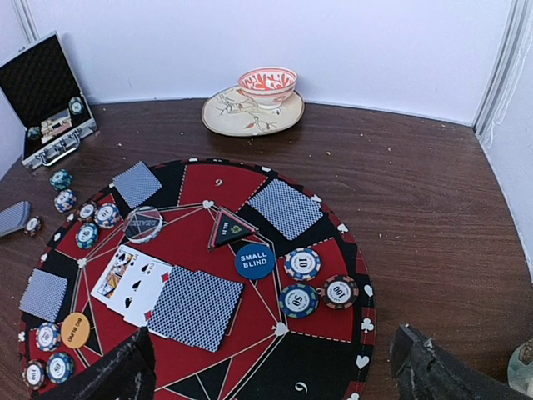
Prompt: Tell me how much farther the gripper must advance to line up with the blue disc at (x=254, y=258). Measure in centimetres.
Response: 21.3 cm

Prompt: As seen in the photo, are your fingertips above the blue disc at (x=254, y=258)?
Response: No

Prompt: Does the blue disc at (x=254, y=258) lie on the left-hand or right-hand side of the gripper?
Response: Left

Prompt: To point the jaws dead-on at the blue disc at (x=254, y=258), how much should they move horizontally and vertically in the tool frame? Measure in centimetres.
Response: 2.2 cm left, 11.3 cm down

